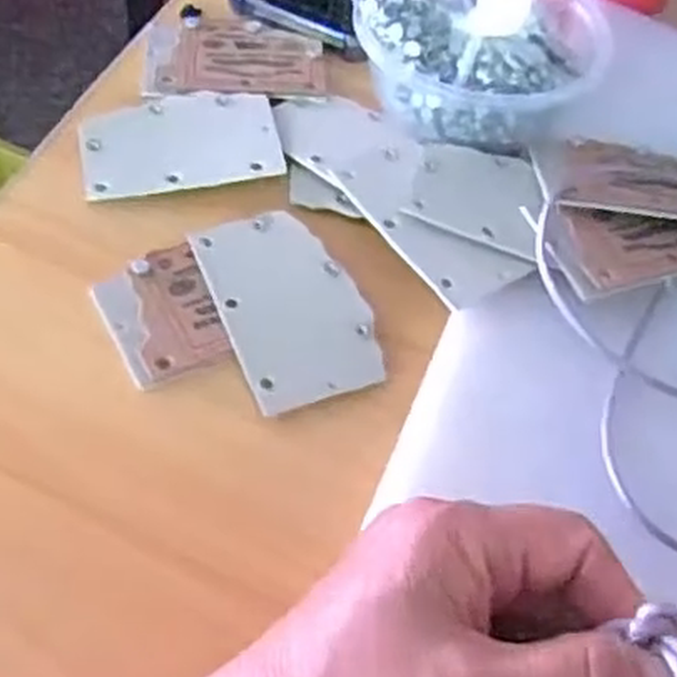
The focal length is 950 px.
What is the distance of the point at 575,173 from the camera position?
1.333 feet

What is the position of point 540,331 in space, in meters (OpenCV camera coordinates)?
(0.078, -0.003, 0.370)

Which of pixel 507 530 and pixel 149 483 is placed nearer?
pixel 507 530

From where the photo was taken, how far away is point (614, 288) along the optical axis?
0.38 metres

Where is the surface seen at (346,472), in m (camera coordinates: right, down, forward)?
(0.003, 0.047, 0.337)

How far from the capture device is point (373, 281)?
15.10 inches

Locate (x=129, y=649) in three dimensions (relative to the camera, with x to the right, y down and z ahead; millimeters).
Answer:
(-65, 97, 299)

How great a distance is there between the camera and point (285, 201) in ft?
1.34

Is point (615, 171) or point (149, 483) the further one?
point (615, 171)

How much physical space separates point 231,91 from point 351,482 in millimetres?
200

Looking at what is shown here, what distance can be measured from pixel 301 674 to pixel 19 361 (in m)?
0.18

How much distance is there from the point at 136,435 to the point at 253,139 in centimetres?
14.6

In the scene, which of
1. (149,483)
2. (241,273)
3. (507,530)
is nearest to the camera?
(507,530)

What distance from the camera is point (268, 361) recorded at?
1.177 ft

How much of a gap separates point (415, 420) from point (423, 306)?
0.170 ft

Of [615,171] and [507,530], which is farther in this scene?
[615,171]

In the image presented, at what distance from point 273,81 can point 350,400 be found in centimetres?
17.1

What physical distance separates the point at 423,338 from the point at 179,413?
9.8cm

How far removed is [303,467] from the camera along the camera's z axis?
339 millimetres

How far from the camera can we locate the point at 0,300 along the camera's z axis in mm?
363

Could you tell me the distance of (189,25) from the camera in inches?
18.15

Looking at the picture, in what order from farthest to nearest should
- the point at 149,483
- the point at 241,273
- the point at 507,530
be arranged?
the point at 241,273 → the point at 149,483 → the point at 507,530

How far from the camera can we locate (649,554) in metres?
0.33
